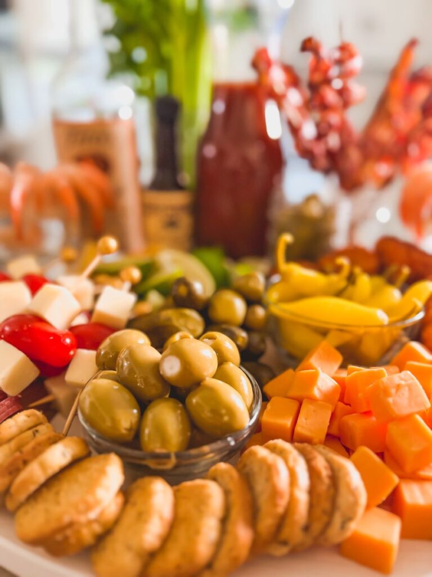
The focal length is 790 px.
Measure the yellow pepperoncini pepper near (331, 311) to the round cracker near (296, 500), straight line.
16.3 centimetres.

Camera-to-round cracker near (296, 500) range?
34.5 centimetres.

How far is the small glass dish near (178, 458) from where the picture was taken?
37.2 centimetres.

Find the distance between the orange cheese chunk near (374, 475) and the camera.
37.8 centimetres.

